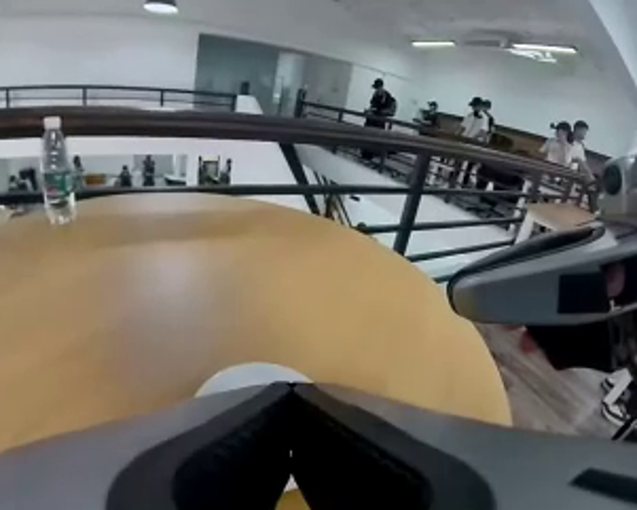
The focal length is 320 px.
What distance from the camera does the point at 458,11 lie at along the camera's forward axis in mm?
4858

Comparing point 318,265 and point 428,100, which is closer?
point 318,265

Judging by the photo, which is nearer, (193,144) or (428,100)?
(193,144)

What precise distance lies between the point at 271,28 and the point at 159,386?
7.136m

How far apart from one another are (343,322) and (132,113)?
733 millimetres

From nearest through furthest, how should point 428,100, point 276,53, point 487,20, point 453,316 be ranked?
point 453,316 < point 487,20 < point 276,53 < point 428,100

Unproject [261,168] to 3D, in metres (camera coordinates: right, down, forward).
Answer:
(-0.908, -1.393, 4.919)

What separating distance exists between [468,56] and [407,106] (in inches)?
71.86

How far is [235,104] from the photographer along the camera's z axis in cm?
598.2

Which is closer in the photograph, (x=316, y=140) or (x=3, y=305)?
(x=3, y=305)

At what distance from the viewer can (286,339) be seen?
424 mm

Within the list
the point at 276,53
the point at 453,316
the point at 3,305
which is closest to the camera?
the point at 3,305

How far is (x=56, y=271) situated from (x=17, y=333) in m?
0.147

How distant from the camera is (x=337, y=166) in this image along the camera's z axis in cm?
561.2

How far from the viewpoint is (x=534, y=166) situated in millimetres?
1851

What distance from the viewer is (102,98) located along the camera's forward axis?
4858 mm

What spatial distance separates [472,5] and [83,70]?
728.4 centimetres

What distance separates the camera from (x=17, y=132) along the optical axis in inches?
21.47

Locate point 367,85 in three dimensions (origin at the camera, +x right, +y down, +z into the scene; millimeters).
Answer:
(1237, -4048, 7039)

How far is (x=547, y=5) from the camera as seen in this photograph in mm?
3473

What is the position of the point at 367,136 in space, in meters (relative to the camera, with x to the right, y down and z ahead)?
(0.182, -0.427, 1.106)

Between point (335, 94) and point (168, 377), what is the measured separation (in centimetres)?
757.4

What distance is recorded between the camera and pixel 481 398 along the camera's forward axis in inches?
15.22
